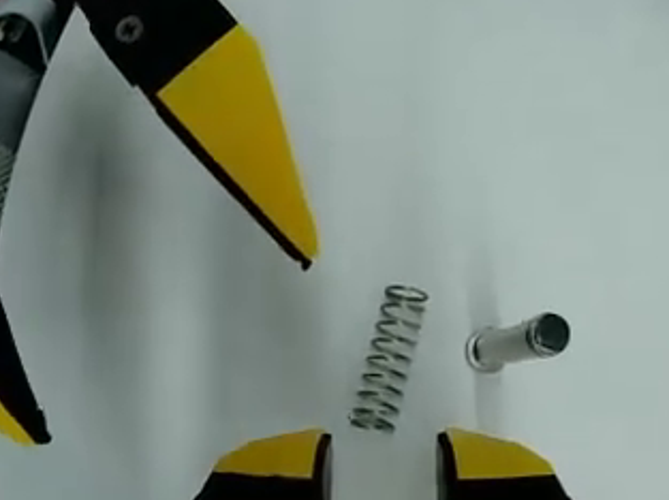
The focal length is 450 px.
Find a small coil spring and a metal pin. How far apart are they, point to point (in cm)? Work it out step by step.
Small coil spring: at (381, 394), depth ~ 15.5 cm
Metal pin: at (543, 336), depth ~ 10.5 cm
Gap across the image ~ 5.0 cm
Depth gap = 15.5 - 10.5 = 5.0 cm
Distance = sqrt(gap across the image**2 + depth gap**2) = sqrt(5.0**2 + 5.0**2) = 7.1 cm
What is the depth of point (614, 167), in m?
0.19
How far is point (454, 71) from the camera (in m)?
0.20
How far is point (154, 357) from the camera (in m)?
0.15
